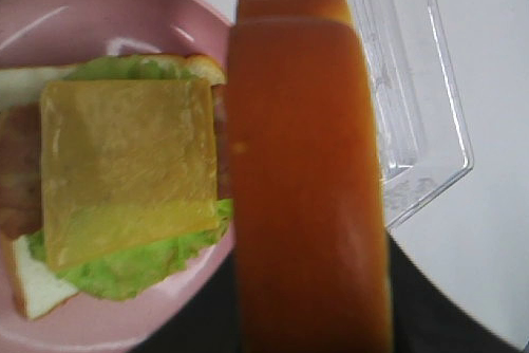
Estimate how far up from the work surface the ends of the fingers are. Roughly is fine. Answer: Approximately 192 mm
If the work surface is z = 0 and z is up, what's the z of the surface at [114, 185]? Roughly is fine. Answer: Approximately 37 mm
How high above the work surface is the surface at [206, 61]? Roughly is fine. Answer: Approximately 24 mm
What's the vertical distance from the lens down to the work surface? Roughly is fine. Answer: Approximately 284 mm
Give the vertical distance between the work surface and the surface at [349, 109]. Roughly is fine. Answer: Approximately 238 mm
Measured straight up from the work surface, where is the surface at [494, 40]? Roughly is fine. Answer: Approximately 0 mm
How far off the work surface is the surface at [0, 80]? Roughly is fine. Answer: Approximately 24 mm
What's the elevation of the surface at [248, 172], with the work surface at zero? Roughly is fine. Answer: Approximately 231 mm
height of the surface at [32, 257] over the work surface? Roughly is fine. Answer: Approximately 31 mm
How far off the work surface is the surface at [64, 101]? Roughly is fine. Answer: Approximately 36 mm
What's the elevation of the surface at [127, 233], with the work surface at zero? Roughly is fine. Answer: Approximately 34 mm
